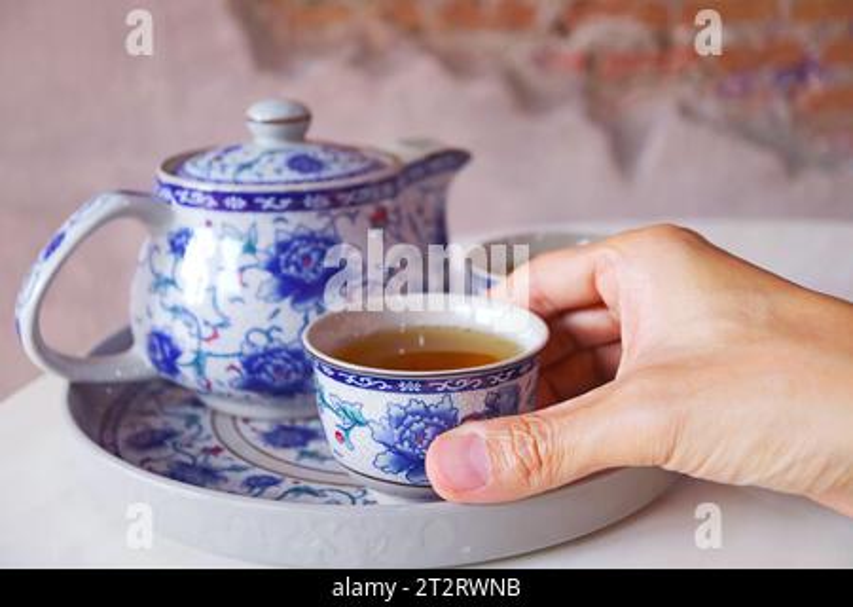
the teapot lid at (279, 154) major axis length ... 74 mm.
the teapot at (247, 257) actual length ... 149 mm.
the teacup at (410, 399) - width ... 70 mm.
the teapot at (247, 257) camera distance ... 587 mm.
